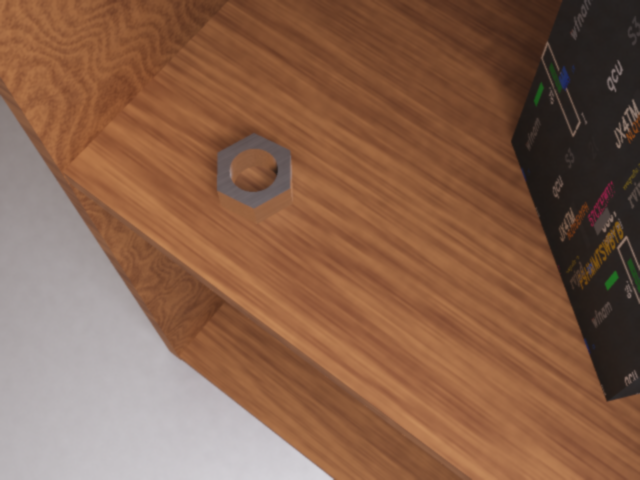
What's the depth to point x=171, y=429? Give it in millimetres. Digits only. 566
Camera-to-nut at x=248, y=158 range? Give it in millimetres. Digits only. 324
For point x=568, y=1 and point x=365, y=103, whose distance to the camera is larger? point x=365, y=103
